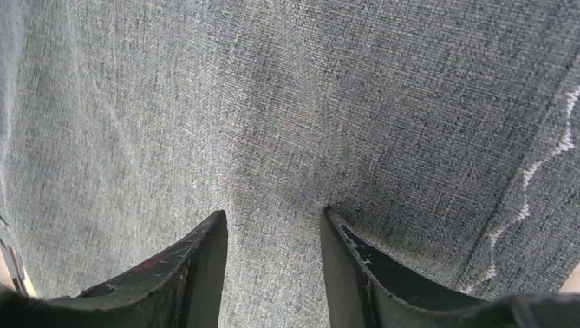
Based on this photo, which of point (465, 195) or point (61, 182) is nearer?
point (465, 195)

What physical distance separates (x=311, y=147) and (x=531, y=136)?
0.074 m

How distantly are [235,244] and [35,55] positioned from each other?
0.603 ft

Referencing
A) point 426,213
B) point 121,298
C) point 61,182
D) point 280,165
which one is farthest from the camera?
point 61,182

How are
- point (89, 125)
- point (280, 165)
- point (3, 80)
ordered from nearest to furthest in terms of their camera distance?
1. point (280, 165)
2. point (89, 125)
3. point (3, 80)

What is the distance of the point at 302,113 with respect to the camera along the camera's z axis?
0.149 m

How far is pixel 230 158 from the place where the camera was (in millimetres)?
173

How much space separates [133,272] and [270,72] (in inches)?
3.76

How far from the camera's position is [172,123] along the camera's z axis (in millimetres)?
189

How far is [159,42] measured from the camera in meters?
0.180

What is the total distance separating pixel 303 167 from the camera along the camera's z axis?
0.508ft

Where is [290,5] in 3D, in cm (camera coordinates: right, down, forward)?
(0.0, -5.9, 13.9)

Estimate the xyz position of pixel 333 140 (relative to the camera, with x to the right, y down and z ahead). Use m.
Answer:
(0.017, -0.009, 0.145)

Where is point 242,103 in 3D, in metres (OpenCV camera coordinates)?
(-0.021, -0.026, 0.161)

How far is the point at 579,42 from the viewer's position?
9.6 cm

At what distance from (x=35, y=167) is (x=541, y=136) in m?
0.289

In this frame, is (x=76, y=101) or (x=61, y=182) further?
(x=61, y=182)

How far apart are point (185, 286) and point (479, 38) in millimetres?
103

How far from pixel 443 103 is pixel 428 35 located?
0.022 m

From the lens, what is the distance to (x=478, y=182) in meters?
0.118

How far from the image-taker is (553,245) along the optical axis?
11.1cm

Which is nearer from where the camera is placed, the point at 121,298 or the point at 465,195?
the point at 121,298

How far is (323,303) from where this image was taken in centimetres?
16.9
